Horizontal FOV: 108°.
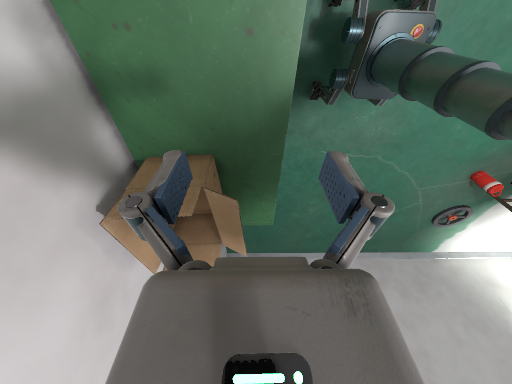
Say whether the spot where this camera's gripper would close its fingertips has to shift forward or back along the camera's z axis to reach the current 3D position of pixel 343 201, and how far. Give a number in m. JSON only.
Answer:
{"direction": "back", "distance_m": 0.029}

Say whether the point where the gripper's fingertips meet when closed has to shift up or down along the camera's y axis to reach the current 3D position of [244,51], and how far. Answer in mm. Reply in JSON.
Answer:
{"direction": "up", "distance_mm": 266}

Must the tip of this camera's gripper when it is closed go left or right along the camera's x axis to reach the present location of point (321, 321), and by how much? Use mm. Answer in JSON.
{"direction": "right", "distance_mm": 16}

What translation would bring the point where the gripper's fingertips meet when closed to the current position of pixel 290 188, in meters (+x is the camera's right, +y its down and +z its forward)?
(0.355, -0.016, 1.774)

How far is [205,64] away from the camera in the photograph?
39.2cm

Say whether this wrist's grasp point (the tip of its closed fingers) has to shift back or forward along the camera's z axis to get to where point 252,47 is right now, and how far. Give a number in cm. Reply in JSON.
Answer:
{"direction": "forward", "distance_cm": 23.9}

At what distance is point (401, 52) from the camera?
677mm

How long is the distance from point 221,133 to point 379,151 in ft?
5.32

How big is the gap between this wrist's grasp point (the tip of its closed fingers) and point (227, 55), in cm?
36.4

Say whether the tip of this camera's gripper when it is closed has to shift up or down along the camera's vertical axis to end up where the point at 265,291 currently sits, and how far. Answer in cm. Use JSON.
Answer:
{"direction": "down", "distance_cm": 4.7}

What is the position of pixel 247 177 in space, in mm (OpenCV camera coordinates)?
(-28, -48, 615)

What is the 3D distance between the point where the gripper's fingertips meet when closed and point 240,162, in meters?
0.45

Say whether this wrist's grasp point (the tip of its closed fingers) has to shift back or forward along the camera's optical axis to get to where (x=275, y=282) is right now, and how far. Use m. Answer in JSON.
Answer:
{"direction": "back", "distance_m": 0.082}

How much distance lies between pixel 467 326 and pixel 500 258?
1.54 metres

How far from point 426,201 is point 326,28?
6.956 feet

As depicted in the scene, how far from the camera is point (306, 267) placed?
0.06m

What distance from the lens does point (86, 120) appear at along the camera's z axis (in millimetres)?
412

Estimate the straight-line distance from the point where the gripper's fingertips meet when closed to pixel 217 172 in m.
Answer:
0.48

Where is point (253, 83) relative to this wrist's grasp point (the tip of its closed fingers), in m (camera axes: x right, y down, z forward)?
(-0.006, -0.225, 0.284)

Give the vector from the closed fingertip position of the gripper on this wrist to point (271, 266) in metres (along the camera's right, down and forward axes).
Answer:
(0.005, 0.044, -0.074)
